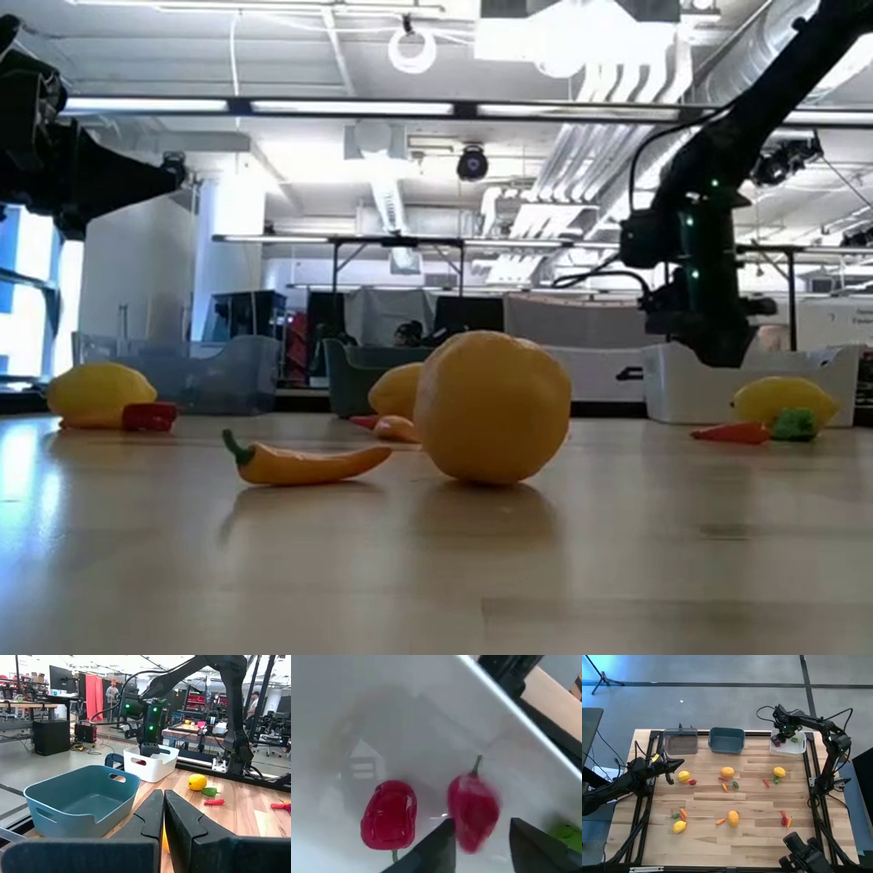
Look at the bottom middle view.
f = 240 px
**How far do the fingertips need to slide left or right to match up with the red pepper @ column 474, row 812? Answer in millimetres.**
Best guess: 6 millimeters to the left.

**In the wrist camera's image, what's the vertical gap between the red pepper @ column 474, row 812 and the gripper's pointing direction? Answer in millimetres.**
Jog 4 millimeters up.

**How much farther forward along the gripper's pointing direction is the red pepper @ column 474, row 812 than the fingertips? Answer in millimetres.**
Close to 8 millimeters.

